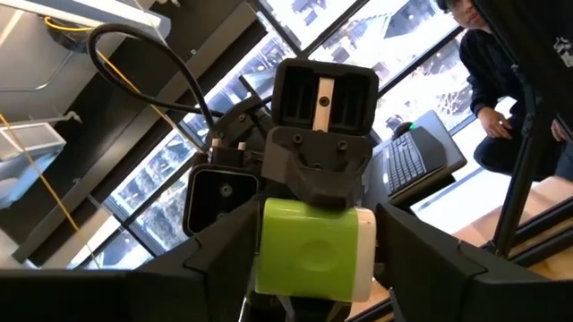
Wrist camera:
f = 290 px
**Reading the image line by line, starting at the top like a page of text, which of the green-and-white plug-shaped block seen at (315, 262) or the white lamp seen at (86, 12) comes earlier?**
the white lamp

**If a horizontal line swept down the image from its top edge, which would it touch first, the white lamp seen at (86, 12) or the green-and-white plug-shaped block seen at (315, 262)?**
the white lamp

**Which would a tape measure from the camera show a smaller reading for, the green-and-white plug-shaped block seen at (315, 262) or the white lamp seen at (86, 12)?**
the green-and-white plug-shaped block

**After mirroring the image horizontally, which of the two has the smaller x coordinate, the white lamp seen at (86, 12) or the green-and-white plug-shaped block seen at (315, 262)?**
the green-and-white plug-shaped block

**Is it correct to say that the white lamp seen at (86, 12) sits farther from the camera than the green-and-white plug-shaped block seen at (315, 262)?**
yes

